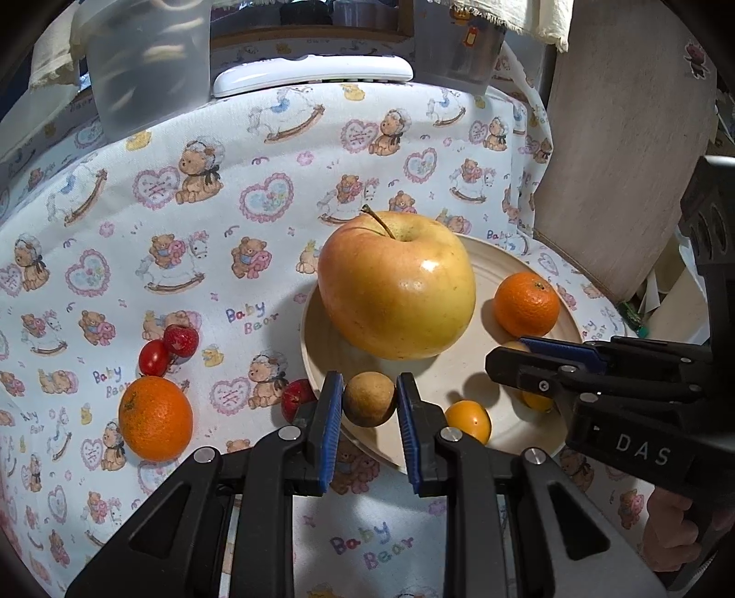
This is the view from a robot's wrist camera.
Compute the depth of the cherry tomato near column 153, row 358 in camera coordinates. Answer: Approximately 148 mm
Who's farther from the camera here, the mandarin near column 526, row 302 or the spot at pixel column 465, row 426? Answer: The mandarin near column 526, row 302
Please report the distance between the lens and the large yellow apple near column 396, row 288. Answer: Approximately 121 mm
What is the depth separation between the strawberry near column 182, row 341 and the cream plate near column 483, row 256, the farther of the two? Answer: Approximately 73 mm
